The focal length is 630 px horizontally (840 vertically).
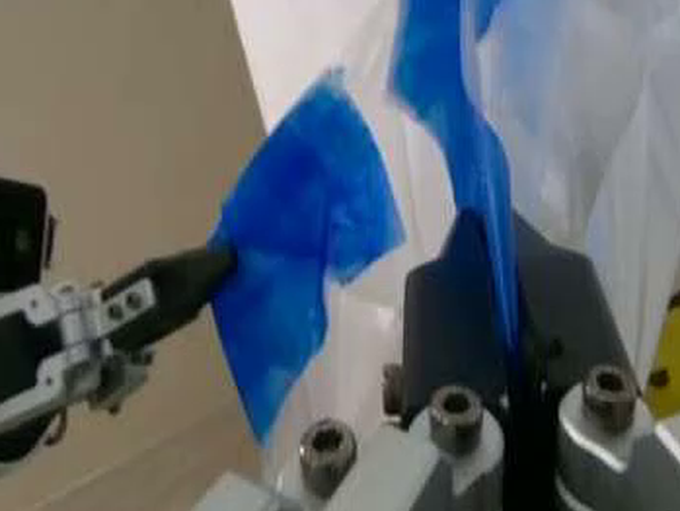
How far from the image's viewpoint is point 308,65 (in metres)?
0.776

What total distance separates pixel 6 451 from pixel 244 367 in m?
0.121

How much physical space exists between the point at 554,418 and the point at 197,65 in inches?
92.28

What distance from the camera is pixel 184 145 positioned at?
230.9cm

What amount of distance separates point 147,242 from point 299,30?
1628 mm

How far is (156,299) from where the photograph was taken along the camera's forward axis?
26.8cm

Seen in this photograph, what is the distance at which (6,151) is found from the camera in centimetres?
219.0

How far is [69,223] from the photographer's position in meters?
2.217

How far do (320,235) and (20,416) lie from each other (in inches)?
5.24

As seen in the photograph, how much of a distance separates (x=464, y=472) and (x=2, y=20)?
2.442 metres

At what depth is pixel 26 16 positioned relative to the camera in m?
2.192

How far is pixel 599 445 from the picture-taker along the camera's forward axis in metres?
0.083

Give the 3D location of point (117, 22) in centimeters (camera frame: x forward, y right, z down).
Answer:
(225.5, -75.3, -60.0)

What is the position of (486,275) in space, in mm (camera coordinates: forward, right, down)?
(114, 27, 3)

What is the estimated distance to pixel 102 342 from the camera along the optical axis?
273mm

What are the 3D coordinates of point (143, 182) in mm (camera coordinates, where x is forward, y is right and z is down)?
(2282, -672, -191)

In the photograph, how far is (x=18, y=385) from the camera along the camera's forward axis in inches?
10.59
